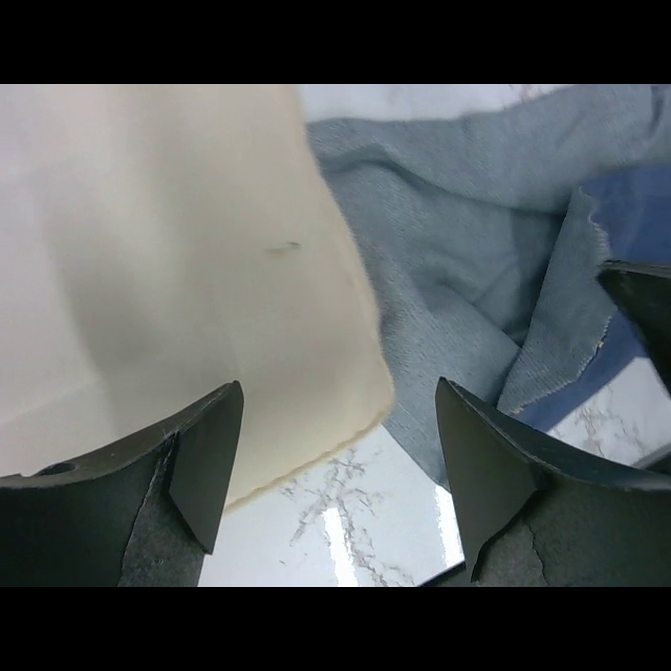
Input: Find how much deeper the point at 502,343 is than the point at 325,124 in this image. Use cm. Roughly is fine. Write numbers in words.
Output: five centimetres
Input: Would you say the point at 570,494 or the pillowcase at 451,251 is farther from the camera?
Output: the pillowcase at 451,251
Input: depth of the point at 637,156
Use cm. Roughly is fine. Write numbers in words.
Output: thirty-six centimetres
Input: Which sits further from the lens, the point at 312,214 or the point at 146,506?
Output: the point at 312,214
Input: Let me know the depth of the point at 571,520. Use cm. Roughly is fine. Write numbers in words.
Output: six centimetres
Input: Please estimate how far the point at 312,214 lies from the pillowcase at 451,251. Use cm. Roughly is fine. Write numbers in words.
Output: seventeen centimetres
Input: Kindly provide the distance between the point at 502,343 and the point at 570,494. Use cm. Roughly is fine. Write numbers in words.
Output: twenty-four centimetres
